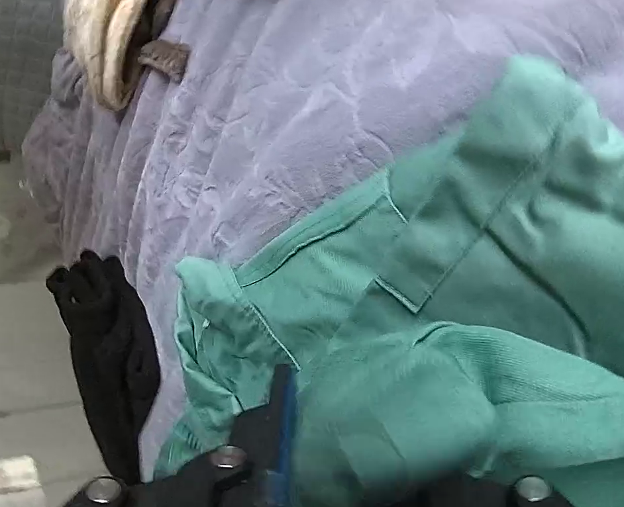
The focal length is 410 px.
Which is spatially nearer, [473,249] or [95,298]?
[473,249]

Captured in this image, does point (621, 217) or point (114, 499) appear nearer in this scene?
point (114, 499)

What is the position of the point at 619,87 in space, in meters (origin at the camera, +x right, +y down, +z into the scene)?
(0.111, -0.062, 0.108)

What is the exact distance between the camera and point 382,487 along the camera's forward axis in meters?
0.067

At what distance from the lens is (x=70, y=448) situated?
160.0 centimetres

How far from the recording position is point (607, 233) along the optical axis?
0.312ft

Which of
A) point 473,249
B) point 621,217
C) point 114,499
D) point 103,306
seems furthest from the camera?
point 103,306

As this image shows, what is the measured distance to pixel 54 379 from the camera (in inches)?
69.46

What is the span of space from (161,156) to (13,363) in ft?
6.400

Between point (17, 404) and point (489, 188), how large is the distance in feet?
7.313

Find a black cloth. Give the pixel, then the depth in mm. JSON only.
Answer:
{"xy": [109, 353], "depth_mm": 504}

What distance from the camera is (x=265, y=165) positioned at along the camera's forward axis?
27.0 cm

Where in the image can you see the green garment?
[520, 326]

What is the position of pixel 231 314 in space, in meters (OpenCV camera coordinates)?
(-0.053, 0.040, 0.264)

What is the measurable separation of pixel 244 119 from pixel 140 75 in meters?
0.343

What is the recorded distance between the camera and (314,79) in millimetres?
243

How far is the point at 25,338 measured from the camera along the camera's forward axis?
177.2cm

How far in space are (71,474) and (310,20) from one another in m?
2.122

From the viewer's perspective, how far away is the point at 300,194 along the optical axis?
23.5 centimetres
